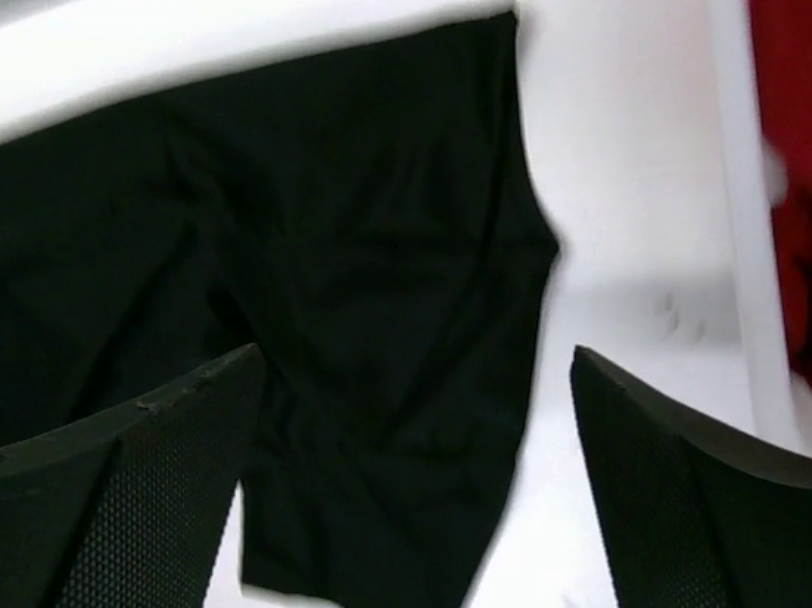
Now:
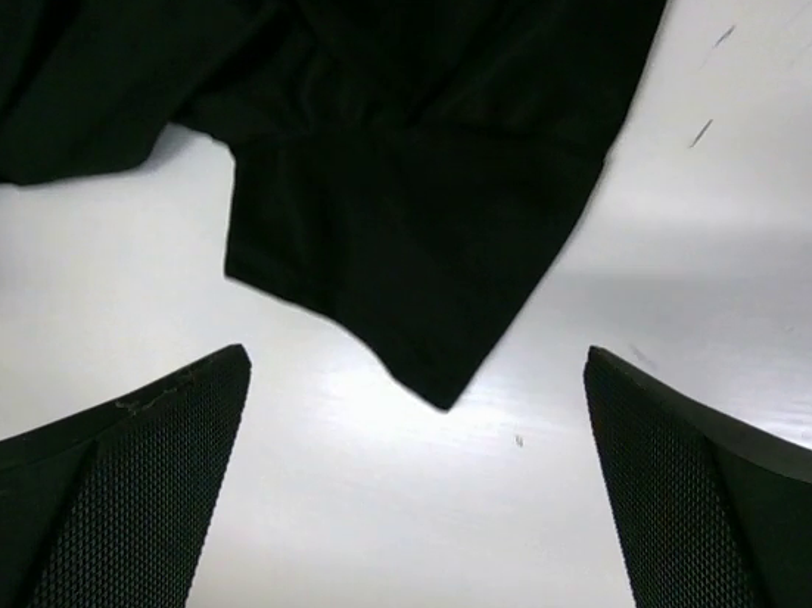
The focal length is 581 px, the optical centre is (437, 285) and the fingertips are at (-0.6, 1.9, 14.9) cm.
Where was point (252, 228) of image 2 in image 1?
[261, 544]
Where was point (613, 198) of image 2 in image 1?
[525, 493]
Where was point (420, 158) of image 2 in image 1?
[384, 476]
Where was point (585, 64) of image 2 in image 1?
[490, 400]
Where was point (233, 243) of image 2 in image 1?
[246, 557]
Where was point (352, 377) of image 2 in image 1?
out of view
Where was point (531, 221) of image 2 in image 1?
[469, 516]
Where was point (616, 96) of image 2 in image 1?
[514, 421]
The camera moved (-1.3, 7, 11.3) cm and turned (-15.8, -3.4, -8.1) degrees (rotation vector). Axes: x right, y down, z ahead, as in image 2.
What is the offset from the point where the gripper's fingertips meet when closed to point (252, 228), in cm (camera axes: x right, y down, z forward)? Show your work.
Match in image 1: (261, 544)
Lens distortion: small
With the camera's turn undone = (261, 544) rotated by (15.8, 3.4, 8.1) degrees = (288, 345)
Shift in y = 345 - 228 = 117 px
Pixels from centre = 345 - 285 = 60 px
Depth = (focal length * move down - pixels from centre * move ahead) / shift = (581 * 7 - 60 * 11.3) / 117 = (4067 - 678) / 117 = 3389 / 117 = 29.0 cm
Right of the camera = (x - centre x) * depth / focal length = (252 - 437) * 29.0 / 581 = -9.2 cm
Down from the camera = (y - centre y) * depth / focal length = (228 - 285) * 29.0 / 581 = -2.8 cm
Offset = (right, down, depth) - fingertips = (-9.2, -2.8, 29.0) - (-0.6, 1.9, 14.9) = (-8.6, -4.7, 14.1) cm
Would closing now pinch that exact spot? no
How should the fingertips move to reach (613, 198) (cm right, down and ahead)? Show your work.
Match in image 1: (525, 493)
Lens distortion: small
With the camera's turn undone = (525, 493) rotated by (15.8, 3.4, 8.1) degrees = (537, 338)
Shift in y = 338 - 198 = 140 px
Pixels from centre = 338 - 285 = 53 px
Depth = (focal length * move down - pixels from centre * move ahead) / shift = (581 * 7 - 53 * 11.3) / 140 = (4067 - 598.9) / 140 = 3468.1 / 140 = 24.8 cm
Right of the camera = (x - centre x) * depth / focal length = (613 - 437) * 24.8 / 581 = 7.5 cm
Down from the camera = (y - centre y) * depth / focal length = (198 - 285) * 24.8 / 581 = -3.7 cm
Offset = (right, down, depth) - fingertips = (7.5, -3.7, 24.8) - (-0.6, 1.9, 14.9) = (8.1, -5.6, 9.9) cm
Would closing now pinch that exact spot? no
